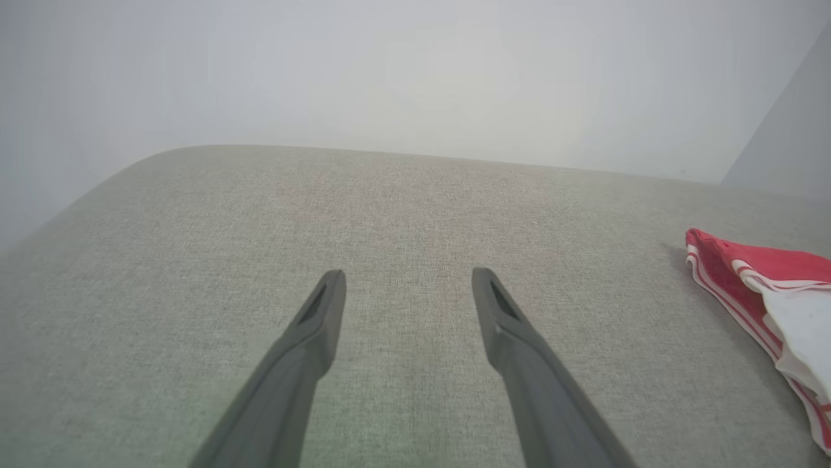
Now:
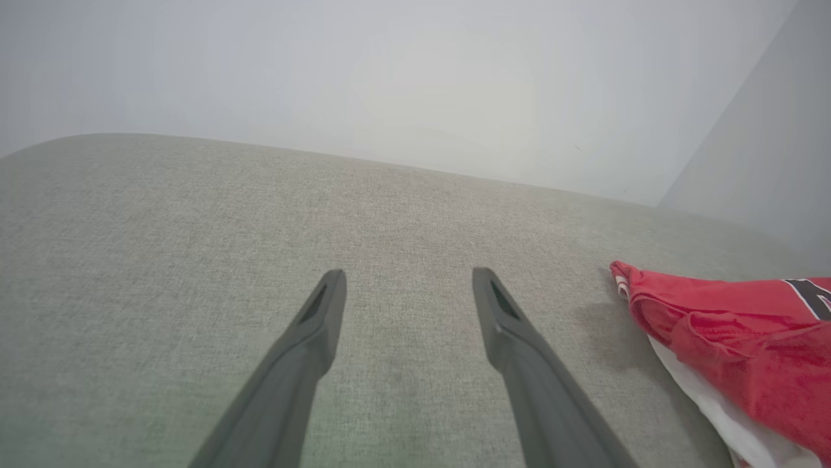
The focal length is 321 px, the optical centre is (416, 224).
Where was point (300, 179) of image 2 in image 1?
[372, 175]
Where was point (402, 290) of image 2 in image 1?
[477, 263]
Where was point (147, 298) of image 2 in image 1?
[272, 273]
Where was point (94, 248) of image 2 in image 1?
[221, 237]
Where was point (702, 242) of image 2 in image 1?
[769, 217]
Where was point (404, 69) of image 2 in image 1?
[453, 66]
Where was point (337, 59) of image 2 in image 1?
[390, 64]
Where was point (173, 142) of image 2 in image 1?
[258, 149]
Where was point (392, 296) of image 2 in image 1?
[469, 268]
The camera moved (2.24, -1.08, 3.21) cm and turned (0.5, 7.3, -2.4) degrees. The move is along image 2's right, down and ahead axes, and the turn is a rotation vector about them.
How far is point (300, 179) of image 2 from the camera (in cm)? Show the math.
Match in image 1: (372, 175)
Lens distortion: small
Corrected for the turn = (372, 175) rotated by (-0.5, -7.3, 2.4) degrees = (332, 174)
Parallax in x = 332 − 300 = 32 px
Pixels from centre = 332 − 416 = -84 px
Depth = (focal length × move right − pixels from centre × move ahead) / parallax = (321 × 2.24 − (-84) × 3.21) / 32 = (719.04 − (-269.64)) / 32 = 988.68 / 32 = 30.9 cm
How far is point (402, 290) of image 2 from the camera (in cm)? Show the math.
Match in image 1: (477, 263)
Lens distortion: small
Corrected for the turn = (477, 263) rotated by (-0.5, -7.3, 2.4) degrees = (434, 267)
Parallax in x = 434 − 402 = 32 px
Pixels from centre = 434 − 416 = 18 px
Depth = (focal length × move right − pixels from centre × move ahead) / parallax = (321 × 2.24 − 18 × 3.21) / 32 = (719.04 − 57.78) / 32 = 661.26 / 32 = 20.7 cm
